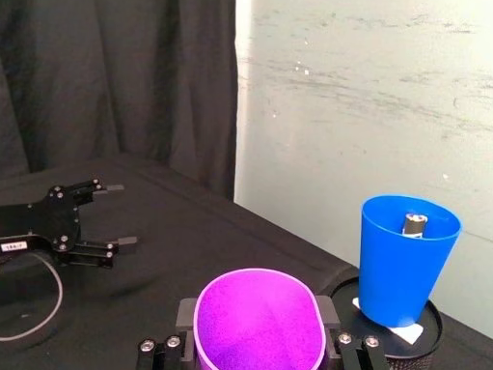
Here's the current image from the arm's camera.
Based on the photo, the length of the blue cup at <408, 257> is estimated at 3.7 inches.
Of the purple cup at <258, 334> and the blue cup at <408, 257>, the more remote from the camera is the blue cup.
